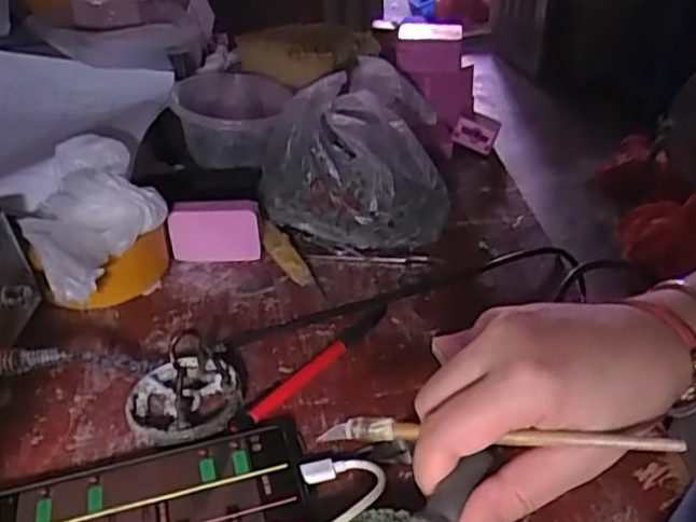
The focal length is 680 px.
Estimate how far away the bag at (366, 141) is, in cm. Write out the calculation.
Edge pixels: (361, 56), (361, 250)
Physical size ≈ 16.3 cm
Apparent size = 250 − 56 = 194 px
Depth = focal length × physical size / apparent size = 680 × 16.3 / 194 = 57.1 cm
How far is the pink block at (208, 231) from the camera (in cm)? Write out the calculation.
Edge pixels: (168, 233), (259, 230)
Physical size ≈ 7.3 cm
Apparent size = √((259 − 168)² + (233 − 230)²) = 91 px
Depth = focal length × physical size / apparent size = 680 × 7.3 / 91 = 54.5 cm
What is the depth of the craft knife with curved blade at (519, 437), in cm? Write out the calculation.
Edge pixels: (329, 428), (681, 440)
Physical size ≈ 15.2 cm
Apparent size = √((681 − 329)² + (440 − 428)²) = 352 px
Depth = focal length × physical size / apparent size = 680 × 15.2 / 352 = 29.4 cm
